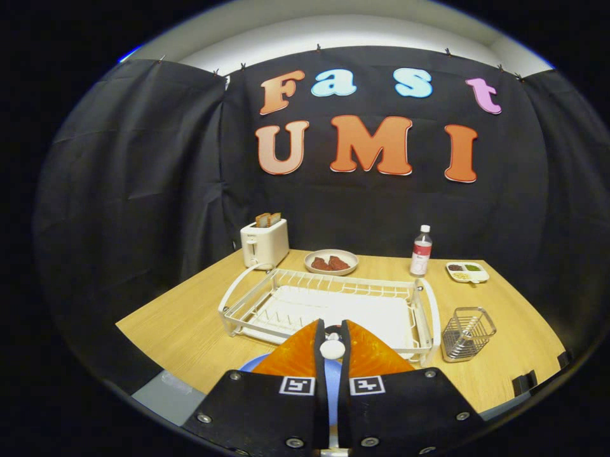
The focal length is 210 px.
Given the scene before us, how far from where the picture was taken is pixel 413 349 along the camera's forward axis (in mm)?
232

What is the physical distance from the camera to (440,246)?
73.6 cm

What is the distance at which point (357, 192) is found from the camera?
820 millimetres

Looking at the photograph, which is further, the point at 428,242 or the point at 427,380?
the point at 428,242

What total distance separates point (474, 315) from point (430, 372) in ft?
1.565

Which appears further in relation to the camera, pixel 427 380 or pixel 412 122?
pixel 412 122

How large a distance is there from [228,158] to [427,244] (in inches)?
37.90

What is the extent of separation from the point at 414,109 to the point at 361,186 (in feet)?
1.525

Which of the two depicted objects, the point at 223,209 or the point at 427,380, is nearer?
the point at 427,380

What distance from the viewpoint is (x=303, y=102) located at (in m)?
0.801

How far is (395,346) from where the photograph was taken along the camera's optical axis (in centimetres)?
29.5

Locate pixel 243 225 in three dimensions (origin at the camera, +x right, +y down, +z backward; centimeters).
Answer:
(-32.3, -2.3, -106.1)

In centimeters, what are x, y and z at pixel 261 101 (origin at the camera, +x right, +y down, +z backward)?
(-24.7, -74.2, -86.2)

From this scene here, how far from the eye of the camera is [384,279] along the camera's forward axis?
0.581 m

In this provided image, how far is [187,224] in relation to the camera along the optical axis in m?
0.850

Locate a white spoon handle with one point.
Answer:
[332, 349]

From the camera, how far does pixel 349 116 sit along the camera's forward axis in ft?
2.450

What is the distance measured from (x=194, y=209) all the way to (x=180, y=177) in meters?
0.184
